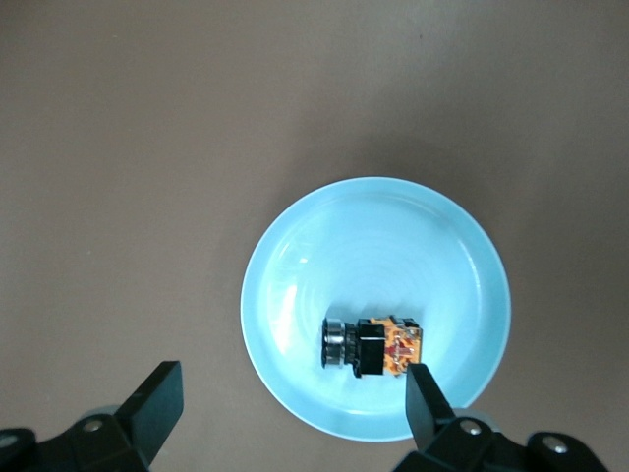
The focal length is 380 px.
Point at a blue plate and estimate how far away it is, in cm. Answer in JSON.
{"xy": [393, 247], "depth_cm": 27.4}
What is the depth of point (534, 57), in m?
0.27
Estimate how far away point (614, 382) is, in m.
0.28
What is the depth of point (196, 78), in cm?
28.1
